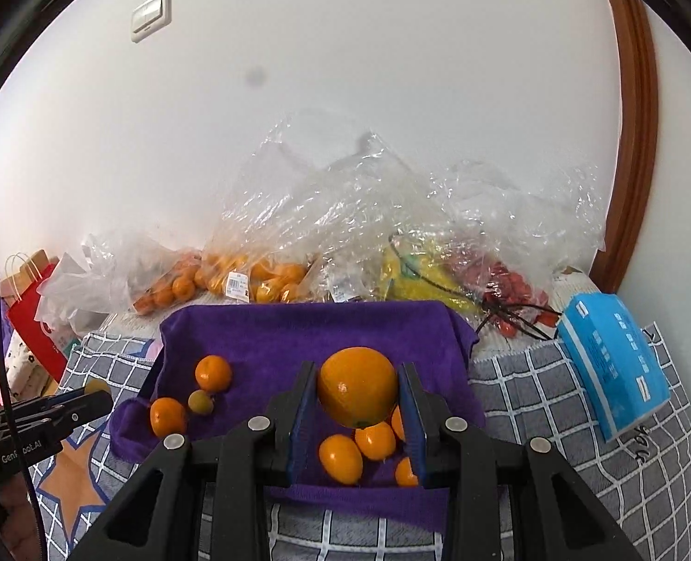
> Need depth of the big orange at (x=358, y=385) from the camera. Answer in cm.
In this image, the depth of the big orange at (x=358, y=385) is roughly 10.1 cm.
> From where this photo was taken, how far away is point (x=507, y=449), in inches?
The depth of point (x=507, y=449) is 2.5 in.
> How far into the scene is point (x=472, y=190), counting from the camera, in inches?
The distance between the lens and point (x=472, y=190) is 9.1 in.
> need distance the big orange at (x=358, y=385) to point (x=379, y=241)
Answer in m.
A straight line from the big orange at (x=358, y=385) to point (x=379, y=241) would be 0.264 m long.
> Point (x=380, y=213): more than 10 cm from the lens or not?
yes
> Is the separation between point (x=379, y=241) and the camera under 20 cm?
no
